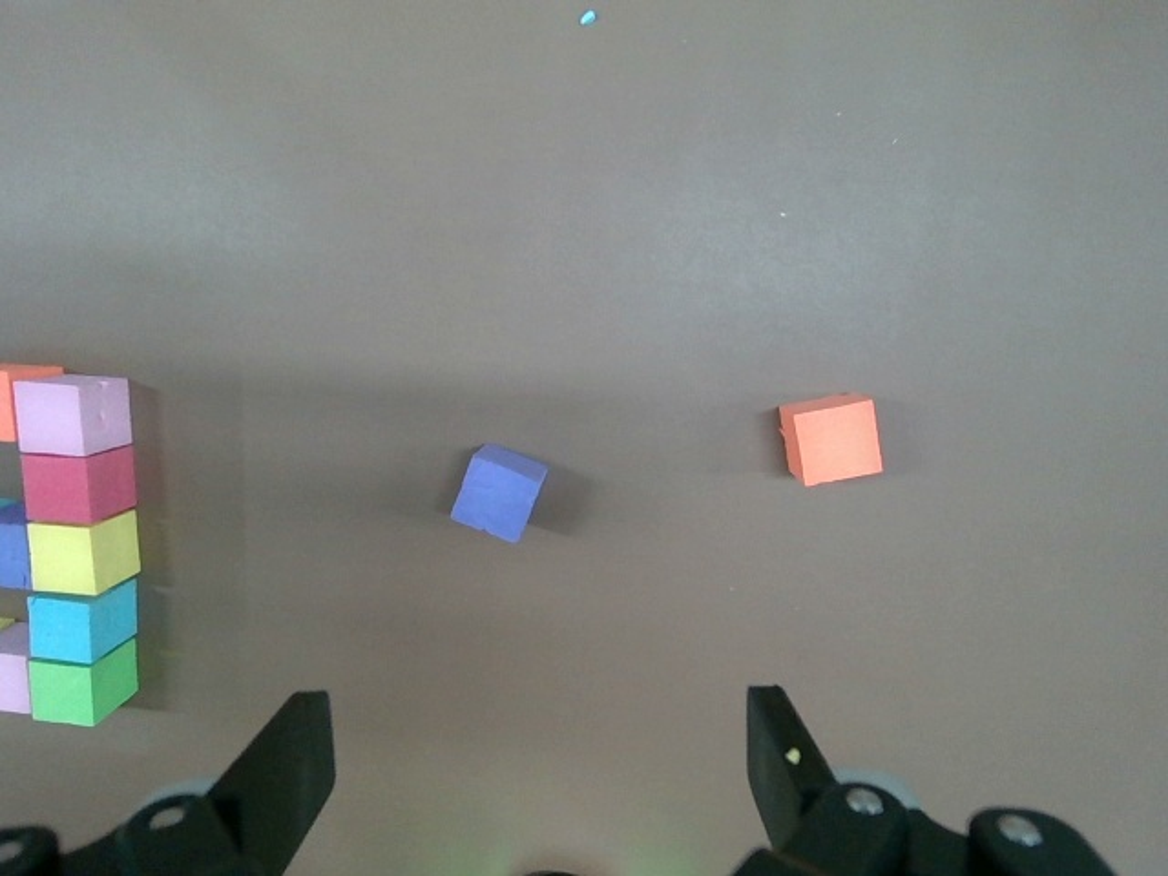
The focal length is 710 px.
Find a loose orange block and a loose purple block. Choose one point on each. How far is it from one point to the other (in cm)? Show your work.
Loose orange block: at (834, 440), depth ≈ 55.2 cm
Loose purple block: at (497, 495), depth ≈ 58.3 cm
Difference across the image ≈ 27.2 cm
Depth difference = 58.3 - 55.2 = 3.1 cm
Distance = √(difference across the image² + depth difference²) = √(27.2² + 3.1²) = 27.4 cm
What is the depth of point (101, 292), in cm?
63.8
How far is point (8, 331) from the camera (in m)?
0.65
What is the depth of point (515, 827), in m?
0.71
